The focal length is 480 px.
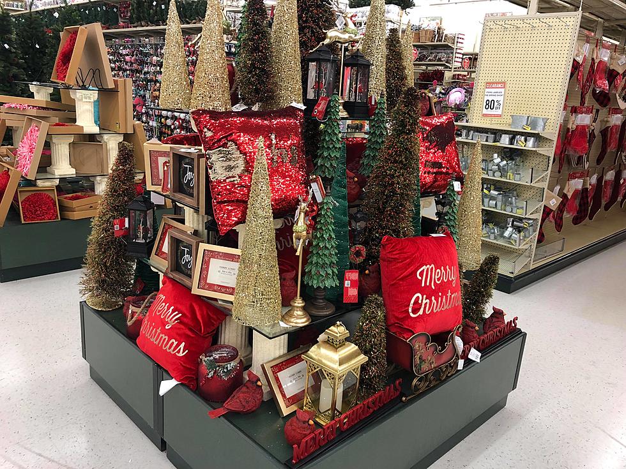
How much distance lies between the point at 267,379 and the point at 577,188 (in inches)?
208

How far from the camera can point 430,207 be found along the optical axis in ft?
8.82

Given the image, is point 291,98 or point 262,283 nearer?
point 262,283

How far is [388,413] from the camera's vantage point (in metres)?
1.91

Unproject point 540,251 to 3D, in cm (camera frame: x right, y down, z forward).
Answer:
(243, 18, 517)

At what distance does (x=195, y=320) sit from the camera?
206 cm

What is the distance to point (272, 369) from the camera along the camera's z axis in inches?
74.7

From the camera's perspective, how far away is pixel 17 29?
21.9 ft

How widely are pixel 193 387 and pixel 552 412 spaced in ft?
6.78

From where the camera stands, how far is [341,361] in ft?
5.58

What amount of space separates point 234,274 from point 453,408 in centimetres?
124

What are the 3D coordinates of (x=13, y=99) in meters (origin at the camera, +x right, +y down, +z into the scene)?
(-2.83, -1.28, 4.57)

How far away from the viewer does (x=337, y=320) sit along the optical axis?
6.95 feet

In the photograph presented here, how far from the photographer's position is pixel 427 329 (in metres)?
2.00

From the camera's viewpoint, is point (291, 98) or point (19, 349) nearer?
point (291, 98)

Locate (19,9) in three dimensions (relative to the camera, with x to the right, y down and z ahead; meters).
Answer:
(-6.79, -5.22, 11.20)

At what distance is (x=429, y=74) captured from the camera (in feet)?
21.9

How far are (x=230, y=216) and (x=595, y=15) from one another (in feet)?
19.5

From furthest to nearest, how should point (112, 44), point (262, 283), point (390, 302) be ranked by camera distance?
point (112, 44) → point (390, 302) → point (262, 283)

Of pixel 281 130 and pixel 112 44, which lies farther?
pixel 112 44

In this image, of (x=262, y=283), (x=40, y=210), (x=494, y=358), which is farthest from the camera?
(x=40, y=210)

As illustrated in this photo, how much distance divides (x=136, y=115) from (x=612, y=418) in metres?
7.19

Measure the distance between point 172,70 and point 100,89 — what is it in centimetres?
288
